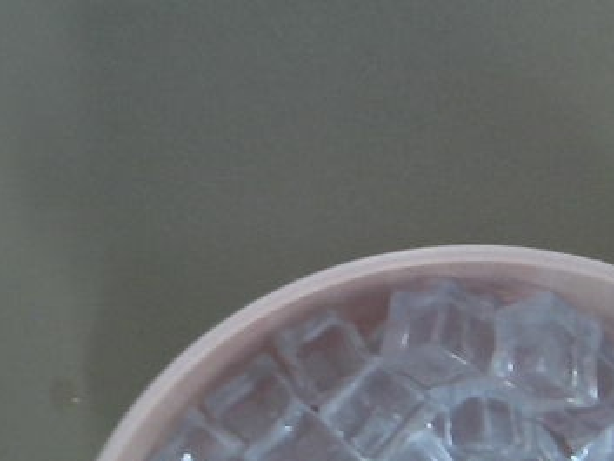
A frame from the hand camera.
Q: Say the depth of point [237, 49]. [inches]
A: 11.1 in
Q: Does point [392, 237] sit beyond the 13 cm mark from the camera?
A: yes
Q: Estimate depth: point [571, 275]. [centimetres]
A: 18.7 cm
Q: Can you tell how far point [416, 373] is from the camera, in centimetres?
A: 22.6 cm
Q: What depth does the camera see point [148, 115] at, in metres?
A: 0.282 m
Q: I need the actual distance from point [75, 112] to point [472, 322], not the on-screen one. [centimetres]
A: 15.6 cm
